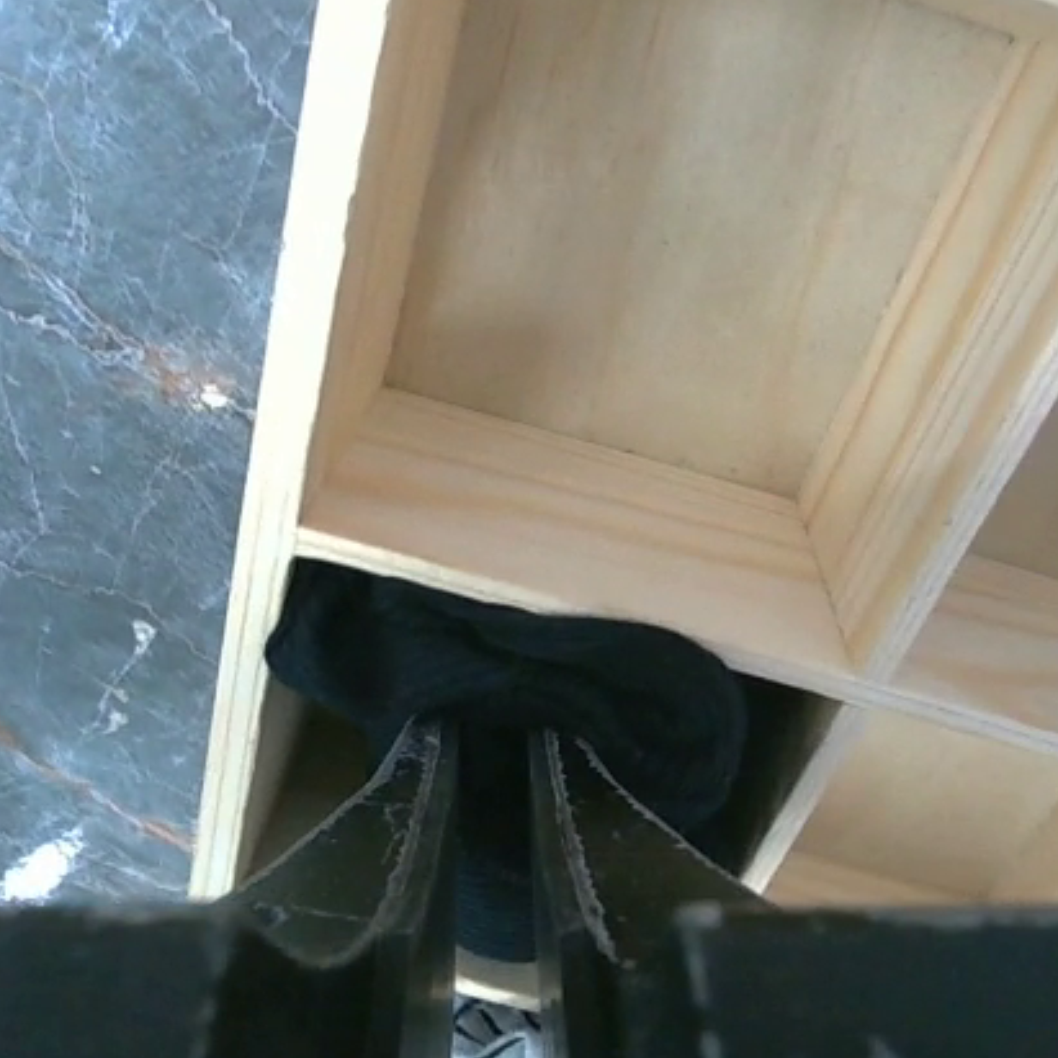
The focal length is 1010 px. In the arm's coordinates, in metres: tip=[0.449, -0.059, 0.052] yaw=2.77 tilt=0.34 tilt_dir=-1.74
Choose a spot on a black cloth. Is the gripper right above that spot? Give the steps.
Black cloth: at (387, 652)
Going straight down, the gripper lands at: (497, 719)
Gap right in the picture ≈ -0.013 m
Gap up in the picture ≈ 0.021 m
Picture right, in the arm's axes = (cos(yaw), sin(yaw)) = (cos(2.77), sin(2.77)) = (-0.932, 0.363)
Picture up, in the arm's axes = (-sin(yaw), cos(yaw)) = (-0.363, -0.932)
Move = gap right × picture right + gap up × picture up = -0.013 × (-0.932, 0.363) + 0.021 × (-0.363, -0.932) = (0.004, -0.024) m
Target = tip + move = (0.449, -0.059) + (0.004, -0.024) = (0.453, -0.083) m
Distance to move = √(0.004² + (-0.024)²) = 0.024 m
Lined up (within 0.02 m)? 0.024 ≥ 0.02, so no
